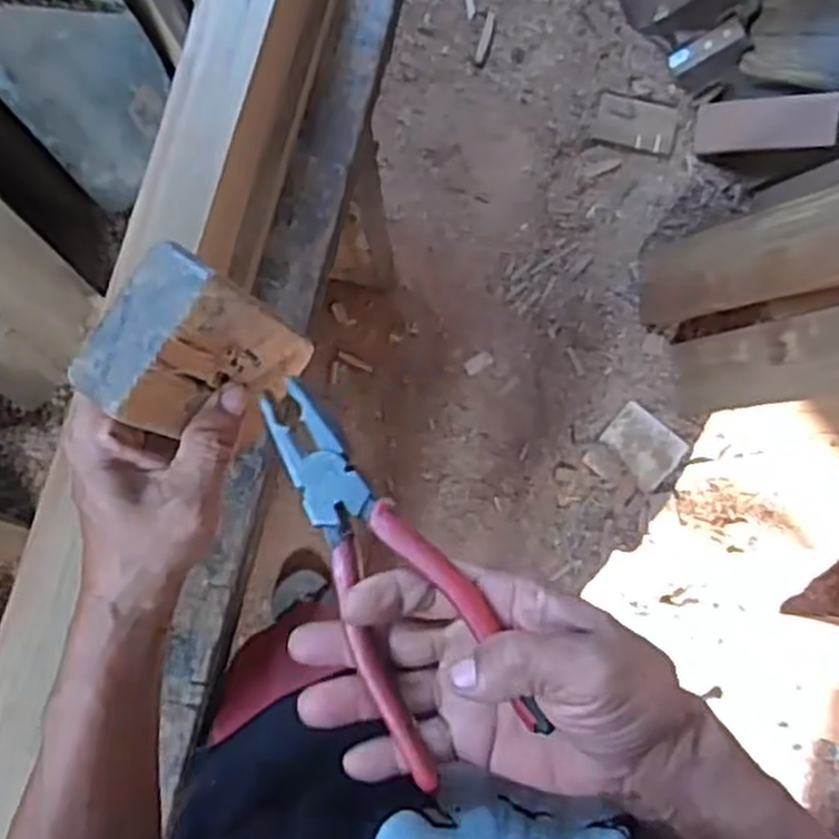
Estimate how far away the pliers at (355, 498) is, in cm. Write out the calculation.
Edge pixels: (260, 405), (433, 763)
True span parallel to the image plane ≈ 17.9 cm
Span in the image = √((433 − 260)² + (763 − 405)²) = 398 px
Focal length ≈ 880 px
Depth = focal length × true span / span in the image = 880 × 17.9 / 398 = 39.6 cm
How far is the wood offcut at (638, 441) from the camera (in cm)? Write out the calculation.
Edge pixels: (614, 417), (671, 474)
True span parallel to the image plane ≈ 13.5 cm
Span in the image = √((671 − 614)² + (474 − 417)²) = 81 px
Depth = focal length × true span / span in the image = 880 × 13.5 / 81 = 146.7 cm
